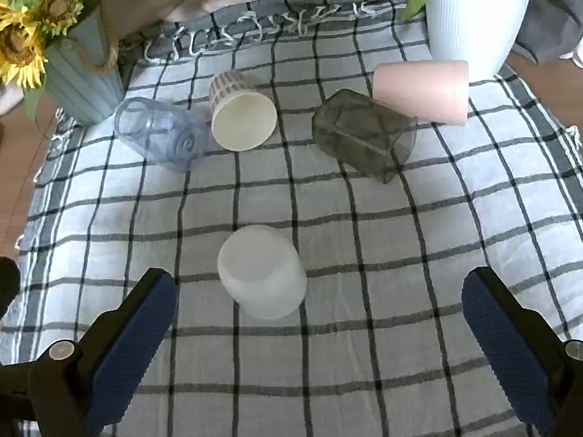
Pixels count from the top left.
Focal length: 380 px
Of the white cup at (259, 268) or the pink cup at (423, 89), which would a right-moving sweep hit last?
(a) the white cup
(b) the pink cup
(b)
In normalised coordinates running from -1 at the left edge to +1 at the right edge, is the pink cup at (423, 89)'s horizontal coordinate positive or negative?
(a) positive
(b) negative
(a)
